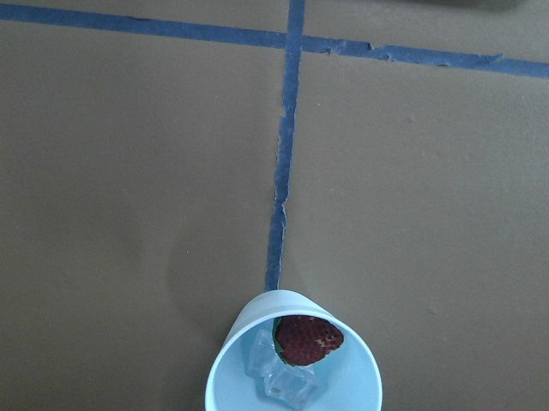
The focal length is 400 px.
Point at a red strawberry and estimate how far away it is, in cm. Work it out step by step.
Pixel: (306, 340)
Endpoints: (274, 340), (342, 340)
Apparent span = 342 - 274 = 68 px
Real span ≈ 3.7 cm
Depth = focal length × real span / apparent span = 400 × 3.7 / 68 = 21.8 cm
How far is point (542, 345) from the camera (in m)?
0.266
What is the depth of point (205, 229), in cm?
25.0
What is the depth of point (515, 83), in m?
0.259
